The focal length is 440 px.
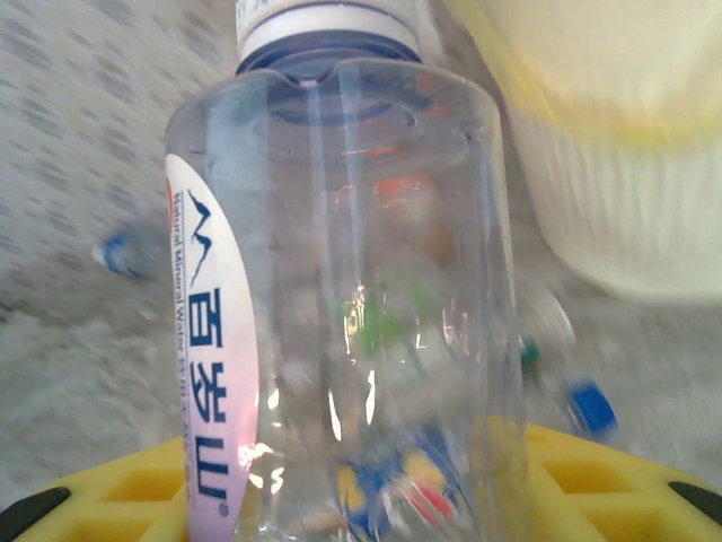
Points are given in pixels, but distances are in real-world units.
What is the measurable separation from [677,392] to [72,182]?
0.697 m

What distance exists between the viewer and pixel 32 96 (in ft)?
1.637

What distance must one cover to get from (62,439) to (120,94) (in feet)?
1.297

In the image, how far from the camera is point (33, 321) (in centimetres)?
69.1

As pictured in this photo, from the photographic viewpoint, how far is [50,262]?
703 mm

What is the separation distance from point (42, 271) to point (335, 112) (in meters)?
0.837

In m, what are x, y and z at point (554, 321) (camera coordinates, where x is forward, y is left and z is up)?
(0.349, -0.153, -0.039)

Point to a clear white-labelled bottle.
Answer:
(340, 283)

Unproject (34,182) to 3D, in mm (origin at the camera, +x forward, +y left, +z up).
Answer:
(588, 442, 120)

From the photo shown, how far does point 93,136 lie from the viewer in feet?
1.759

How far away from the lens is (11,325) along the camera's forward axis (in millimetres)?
712

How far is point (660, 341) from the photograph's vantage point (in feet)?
1.010

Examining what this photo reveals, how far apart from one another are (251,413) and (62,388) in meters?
0.626

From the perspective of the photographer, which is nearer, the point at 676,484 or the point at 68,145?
the point at 676,484

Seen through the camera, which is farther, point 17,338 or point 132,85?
point 17,338

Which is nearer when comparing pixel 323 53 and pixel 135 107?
pixel 323 53

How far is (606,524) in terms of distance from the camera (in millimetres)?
58

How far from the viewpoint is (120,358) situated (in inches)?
21.26
